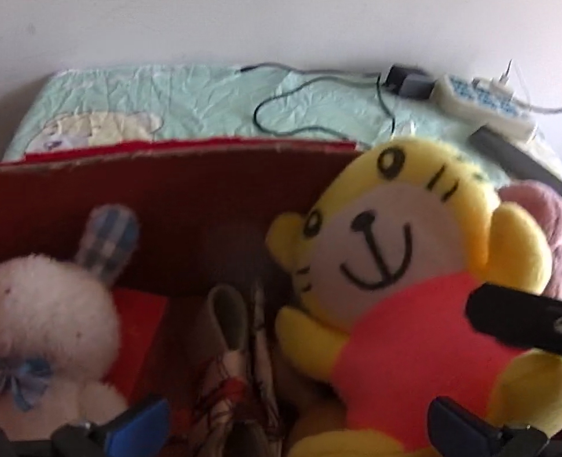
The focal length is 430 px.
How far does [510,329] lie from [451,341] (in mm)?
37

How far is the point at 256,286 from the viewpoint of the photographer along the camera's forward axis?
0.865 ft

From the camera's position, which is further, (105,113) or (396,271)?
(105,113)

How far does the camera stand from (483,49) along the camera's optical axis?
63.2 centimetres

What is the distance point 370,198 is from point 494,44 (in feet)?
2.016

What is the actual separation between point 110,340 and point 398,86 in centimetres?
55.3

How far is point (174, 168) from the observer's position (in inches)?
8.78

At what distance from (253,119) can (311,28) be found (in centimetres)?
19.8

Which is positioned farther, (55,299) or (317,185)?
(317,185)

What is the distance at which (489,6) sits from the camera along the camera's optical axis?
0.572 meters

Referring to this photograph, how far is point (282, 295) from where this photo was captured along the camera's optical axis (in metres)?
0.264

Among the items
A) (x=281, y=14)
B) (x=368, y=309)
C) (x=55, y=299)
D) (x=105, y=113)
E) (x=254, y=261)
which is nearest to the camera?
(x=55, y=299)

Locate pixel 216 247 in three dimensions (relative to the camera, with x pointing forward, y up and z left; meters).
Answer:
(0.262, -0.011, 0.039)

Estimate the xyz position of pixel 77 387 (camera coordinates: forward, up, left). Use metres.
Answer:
(0.168, -0.067, 0.092)

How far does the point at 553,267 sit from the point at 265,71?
18.16 inches

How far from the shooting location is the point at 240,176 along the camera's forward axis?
0.774 ft

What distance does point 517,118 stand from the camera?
590 mm

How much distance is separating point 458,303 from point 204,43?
0.528m

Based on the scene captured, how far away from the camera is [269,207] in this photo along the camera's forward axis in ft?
0.828

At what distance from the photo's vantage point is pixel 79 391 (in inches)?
6.60

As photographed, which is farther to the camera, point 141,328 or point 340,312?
point 141,328

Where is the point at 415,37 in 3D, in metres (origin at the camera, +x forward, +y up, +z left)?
(0.609, 0.307, -0.204)

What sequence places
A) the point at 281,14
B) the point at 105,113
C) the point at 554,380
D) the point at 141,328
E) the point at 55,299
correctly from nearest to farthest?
1. the point at 554,380
2. the point at 55,299
3. the point at 141,328
4. the point at 105,113
5. the point at 281,14
